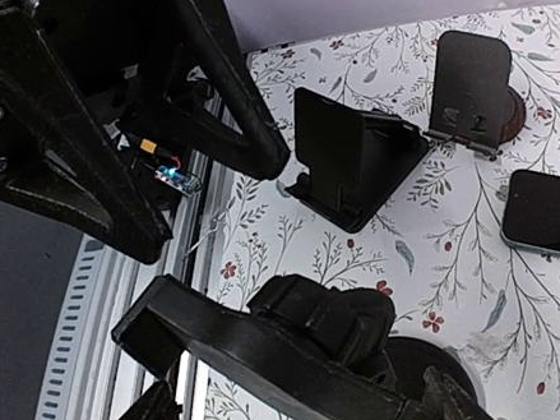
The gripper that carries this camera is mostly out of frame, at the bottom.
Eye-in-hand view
Measured sideways from the fingers, the position of the phone stand @ (360, 155) is 47mm to the right.
The forward offset of the phone stand @ (360, 155) from the gripper's fingertips along the gripper's pointing direction is 223mm.
